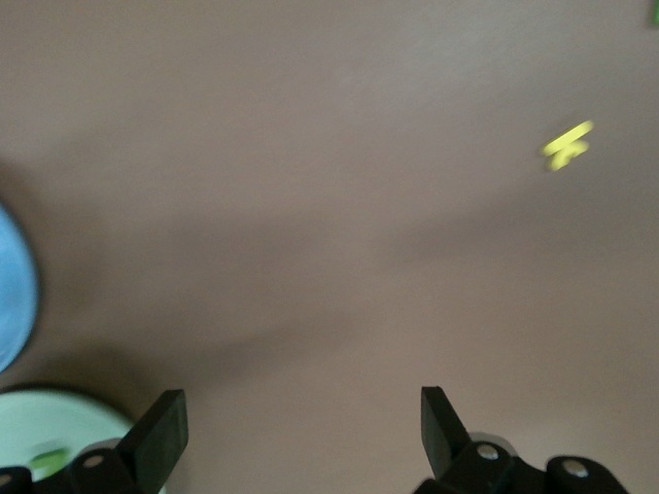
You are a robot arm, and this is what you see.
Query: Of the spot at pixel x=194, y=412 and the spot at pixel x=41, y=104, is the latter farther from the camera? (yes/no)
Result: No.
Query: Is the spot at pixel x=195, y=280 in excess of 0.5 m from the lens? (yes/no)
Result: No.
Query: camera to the spot at pixel x=254, y=358 distance pls
Result: 0.344 m.
Query: What's the camera's distance to the spot at pixel x=632, y=144?
Result: 0.312 m.
Query: camera to the spot at pixel x=338, y=267 distance pls
Result: 0.327 m.
Query: Compute the depth of the spot at pixel x=497, y=166 in camera coordinates.
Result: 0.312 m.
Query: Judging from the image, how far is the spot at pixel x=195, y=280 from the spot at pixel x=338, y=267?
Result: 0.118 m.
Query: Tell me the distance between the spot at pixel x=194, y=412 and the spot at pixel x=41, y=104.
Result: 0.275 m.
